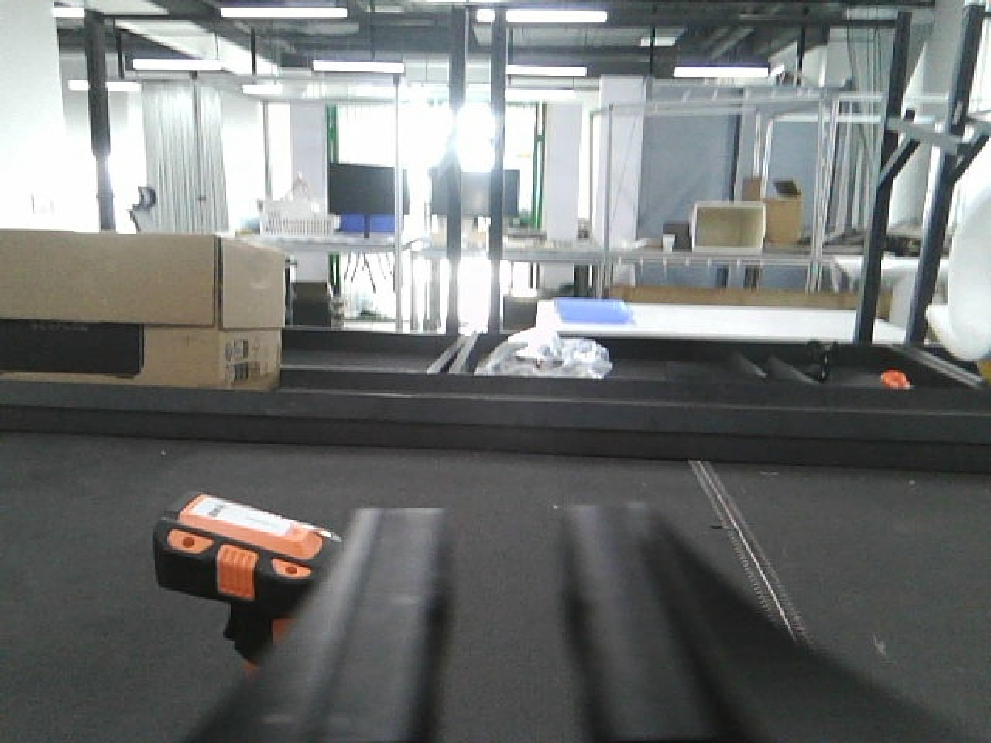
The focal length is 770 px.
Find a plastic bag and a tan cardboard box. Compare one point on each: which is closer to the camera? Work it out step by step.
Plastic bag: at (534, 352), depth ≈ 180.7 cm
Tan cardboard box: at (202, 297), depth ≈ 109.3 cm
Compare the depths: 109.3 < 180.7
Closer: tan cardboard box
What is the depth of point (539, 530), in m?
0.839
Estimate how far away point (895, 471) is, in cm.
103.2
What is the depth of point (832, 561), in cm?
78.1
